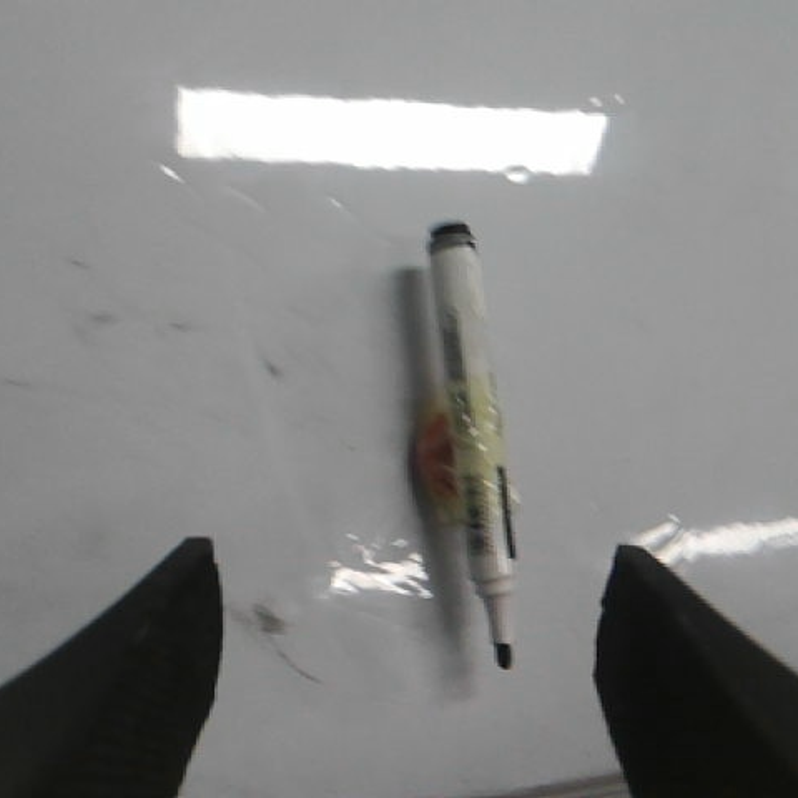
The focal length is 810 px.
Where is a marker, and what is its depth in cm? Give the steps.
Pixel: (474, 416)
Edge pixels: (450, 223), (505, 667)
Size in the image = sqrt((505 - 450)^2 + (667 - 223)^2) = 447 px
True size: about 13.8 cm
Distance from the camera = focal length * true size / size in the image = 810 * 13.8 / 447 = 25.0 cm
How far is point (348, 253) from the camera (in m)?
0.269
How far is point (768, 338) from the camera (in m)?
0.319
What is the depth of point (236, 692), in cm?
24.0
